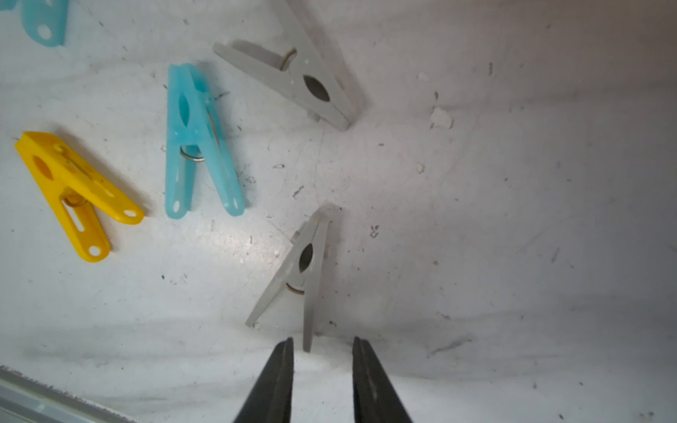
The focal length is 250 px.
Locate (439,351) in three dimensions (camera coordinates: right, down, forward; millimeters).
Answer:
(45, 59, 115)

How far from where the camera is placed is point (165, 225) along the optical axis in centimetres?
11.3

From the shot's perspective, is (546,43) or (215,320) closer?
(546,43)

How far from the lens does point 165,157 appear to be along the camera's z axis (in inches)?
4.22

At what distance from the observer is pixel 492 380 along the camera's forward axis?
116 mm

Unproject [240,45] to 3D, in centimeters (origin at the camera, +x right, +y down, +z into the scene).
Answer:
(-3.9, -6.1, 9.8)

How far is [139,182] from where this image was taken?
0.361ft

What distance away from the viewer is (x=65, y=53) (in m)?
0.101

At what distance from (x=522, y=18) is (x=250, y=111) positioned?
105 millimetres

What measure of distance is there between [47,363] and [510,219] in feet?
0.805

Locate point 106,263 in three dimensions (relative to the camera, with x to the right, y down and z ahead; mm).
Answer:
(-115, 24, 118)

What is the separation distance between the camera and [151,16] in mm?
97

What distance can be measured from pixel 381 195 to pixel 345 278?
0.123 ft

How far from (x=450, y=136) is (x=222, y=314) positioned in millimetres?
125

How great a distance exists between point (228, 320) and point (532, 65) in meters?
0.160

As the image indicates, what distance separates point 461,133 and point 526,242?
49 millimetres

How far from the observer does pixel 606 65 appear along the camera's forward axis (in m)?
0.094

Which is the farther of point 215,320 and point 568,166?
point 215,320

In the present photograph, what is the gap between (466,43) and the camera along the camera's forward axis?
94mm

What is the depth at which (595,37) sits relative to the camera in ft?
0.303
